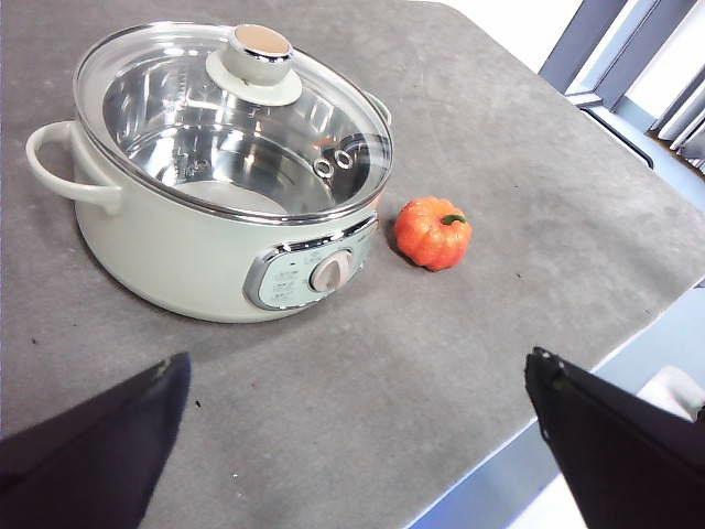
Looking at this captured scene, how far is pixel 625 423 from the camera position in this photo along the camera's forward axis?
0.305 ft

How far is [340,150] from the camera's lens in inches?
18.45

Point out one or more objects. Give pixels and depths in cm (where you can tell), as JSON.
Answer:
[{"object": "pot", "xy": [198, 233], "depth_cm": 32.4}, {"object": "lid", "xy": [237, 109]}, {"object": "pumpkin", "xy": [432, 233], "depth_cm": 51.5}]

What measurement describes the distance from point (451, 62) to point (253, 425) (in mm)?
792

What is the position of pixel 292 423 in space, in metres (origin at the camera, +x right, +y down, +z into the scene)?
(-0.052, 0.122, 0.384)

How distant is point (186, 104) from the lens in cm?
44.4

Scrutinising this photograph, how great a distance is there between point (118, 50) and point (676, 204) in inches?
33.92

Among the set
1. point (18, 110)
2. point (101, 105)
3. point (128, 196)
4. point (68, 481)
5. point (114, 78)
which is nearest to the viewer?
point (68, 481)

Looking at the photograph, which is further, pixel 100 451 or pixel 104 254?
pixel 104 254

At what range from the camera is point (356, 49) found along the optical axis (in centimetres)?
84.4

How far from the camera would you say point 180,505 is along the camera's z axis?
0.325 metres

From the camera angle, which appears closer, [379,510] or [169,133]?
[379,510]

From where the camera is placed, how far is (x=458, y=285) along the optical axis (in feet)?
1.791

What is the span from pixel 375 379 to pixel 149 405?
1.109 feet

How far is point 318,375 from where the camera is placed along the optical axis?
419 millimetres

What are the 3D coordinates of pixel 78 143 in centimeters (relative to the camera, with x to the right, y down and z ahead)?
(-18.7, -8.1, 33.4)

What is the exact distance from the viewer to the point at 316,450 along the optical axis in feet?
1.235

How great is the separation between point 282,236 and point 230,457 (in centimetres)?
16.1
